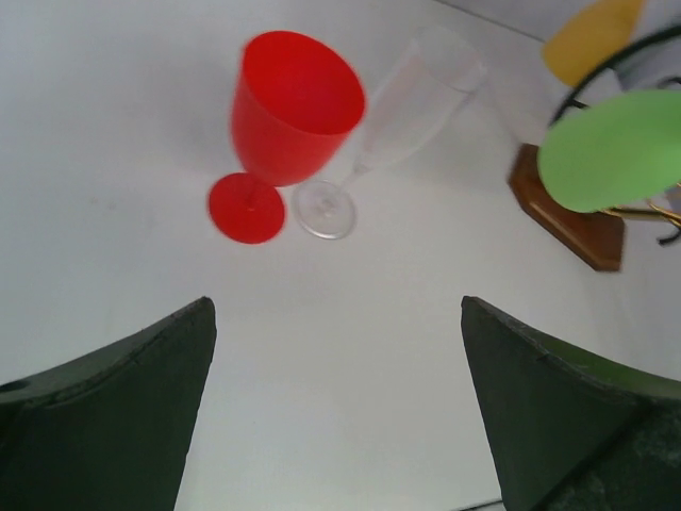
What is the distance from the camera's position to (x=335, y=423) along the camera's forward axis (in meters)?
0.36

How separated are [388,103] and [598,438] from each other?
0.24 metres

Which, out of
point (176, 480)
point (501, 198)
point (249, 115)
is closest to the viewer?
point (176, 480)

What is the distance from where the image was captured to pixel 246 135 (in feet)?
0.86

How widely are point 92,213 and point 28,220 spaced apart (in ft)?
0.14

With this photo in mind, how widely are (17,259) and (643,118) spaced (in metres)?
0.46

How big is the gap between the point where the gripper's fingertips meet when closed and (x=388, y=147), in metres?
0.19

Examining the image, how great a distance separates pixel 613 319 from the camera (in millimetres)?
563

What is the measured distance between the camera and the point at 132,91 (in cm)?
39.0

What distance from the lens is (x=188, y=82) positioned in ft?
1.38

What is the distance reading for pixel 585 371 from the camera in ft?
0.26

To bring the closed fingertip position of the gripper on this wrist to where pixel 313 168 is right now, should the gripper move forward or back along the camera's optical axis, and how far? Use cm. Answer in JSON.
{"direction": "forward", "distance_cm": 13.6}

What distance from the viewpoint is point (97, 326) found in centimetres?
30.9

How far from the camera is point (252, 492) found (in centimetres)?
31.1

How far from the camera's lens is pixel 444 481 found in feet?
1.24

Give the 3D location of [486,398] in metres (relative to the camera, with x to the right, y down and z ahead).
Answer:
(0.042, 0.042, 0.121)

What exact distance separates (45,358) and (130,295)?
0.227 feet

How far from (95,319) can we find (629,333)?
639 millimetres

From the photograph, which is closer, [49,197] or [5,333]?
[5,333]

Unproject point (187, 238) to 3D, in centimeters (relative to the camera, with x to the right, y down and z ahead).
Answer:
(-13.6, -1.5, 36.1)

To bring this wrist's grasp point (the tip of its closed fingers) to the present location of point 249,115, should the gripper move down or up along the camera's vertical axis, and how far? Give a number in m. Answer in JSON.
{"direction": "up", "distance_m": 0.103}

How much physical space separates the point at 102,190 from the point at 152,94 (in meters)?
0.12

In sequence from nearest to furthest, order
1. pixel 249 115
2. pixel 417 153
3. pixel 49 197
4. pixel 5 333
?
1. pixel 249 115
2. pixel 5 333
3. pixel 49 197
4. pixel 417 153

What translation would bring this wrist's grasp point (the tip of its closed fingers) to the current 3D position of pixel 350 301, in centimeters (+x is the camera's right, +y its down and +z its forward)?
(0.9, 2.6, 25.6)

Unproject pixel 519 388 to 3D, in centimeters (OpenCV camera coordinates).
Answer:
(4.3, 3.2, 10.1)

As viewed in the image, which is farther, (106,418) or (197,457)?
(197,457)

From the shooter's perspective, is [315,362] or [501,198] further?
[501,198]
